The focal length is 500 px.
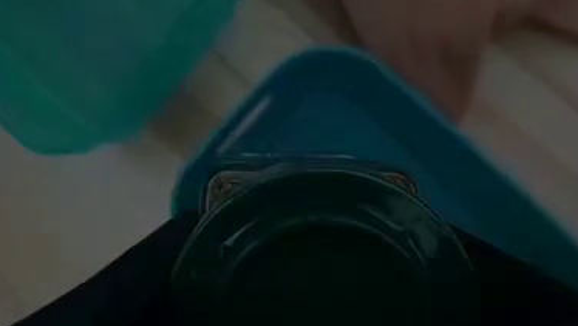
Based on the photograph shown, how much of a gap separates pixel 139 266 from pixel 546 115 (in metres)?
0.228

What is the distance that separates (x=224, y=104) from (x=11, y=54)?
11.8cm

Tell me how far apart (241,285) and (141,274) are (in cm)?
1.5

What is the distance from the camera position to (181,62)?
0.253 meters

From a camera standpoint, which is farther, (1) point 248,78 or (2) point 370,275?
(1) point 248,78

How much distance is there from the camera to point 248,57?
0.834ft

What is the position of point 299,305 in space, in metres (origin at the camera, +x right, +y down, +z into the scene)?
(0.001, 0.021, 0.075)

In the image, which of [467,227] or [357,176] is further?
[467,227]

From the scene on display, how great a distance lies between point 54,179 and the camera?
0.846ft

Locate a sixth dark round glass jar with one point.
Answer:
(314, 280)

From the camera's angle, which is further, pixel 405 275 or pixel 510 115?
pixel 510 115

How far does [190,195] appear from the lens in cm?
20.0

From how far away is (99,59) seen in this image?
10.09 inches

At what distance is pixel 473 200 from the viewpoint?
223mm

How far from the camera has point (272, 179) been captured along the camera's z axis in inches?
3.07

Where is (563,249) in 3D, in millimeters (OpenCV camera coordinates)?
(103, 33, 196)

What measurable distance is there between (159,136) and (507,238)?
17.1cm

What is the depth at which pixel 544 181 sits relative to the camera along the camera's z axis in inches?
9.74
